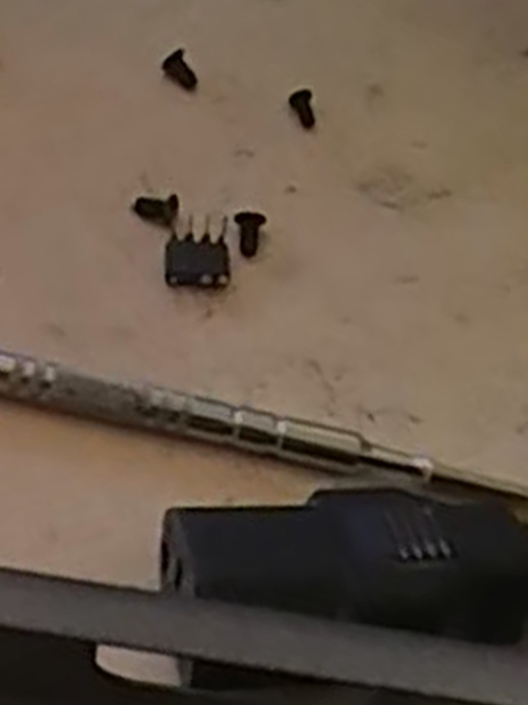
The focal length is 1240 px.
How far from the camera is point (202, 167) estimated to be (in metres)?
0.196

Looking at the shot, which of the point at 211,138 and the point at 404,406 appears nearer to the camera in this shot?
the point at 404,406

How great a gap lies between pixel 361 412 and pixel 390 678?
0.219 feet

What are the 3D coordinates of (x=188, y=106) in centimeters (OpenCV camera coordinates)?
(-1.2, -4.0, 20.2)

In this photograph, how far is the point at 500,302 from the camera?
19.2 cm

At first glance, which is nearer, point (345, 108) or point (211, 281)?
point (211, 281)

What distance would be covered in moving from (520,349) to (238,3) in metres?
0.079

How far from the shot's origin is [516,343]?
0.189 meters

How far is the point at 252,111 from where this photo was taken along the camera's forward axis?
204mm

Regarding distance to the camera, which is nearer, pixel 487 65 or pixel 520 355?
pixel 520 355

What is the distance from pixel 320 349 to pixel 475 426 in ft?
0.081

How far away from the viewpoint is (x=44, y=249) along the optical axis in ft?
0.608

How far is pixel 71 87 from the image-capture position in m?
0.201

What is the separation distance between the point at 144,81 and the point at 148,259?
0.116ft

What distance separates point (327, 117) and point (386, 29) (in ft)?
0.082

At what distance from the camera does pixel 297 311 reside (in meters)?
0.185

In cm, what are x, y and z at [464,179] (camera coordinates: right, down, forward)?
(3.2, -2.8, 20.4)

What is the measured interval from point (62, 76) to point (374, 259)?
59 millimetres

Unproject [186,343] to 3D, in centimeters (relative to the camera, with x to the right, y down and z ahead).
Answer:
(-1.1, -0.1, 18.1)

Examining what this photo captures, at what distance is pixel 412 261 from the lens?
0.634 ft

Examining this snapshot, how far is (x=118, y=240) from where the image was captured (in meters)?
0.187
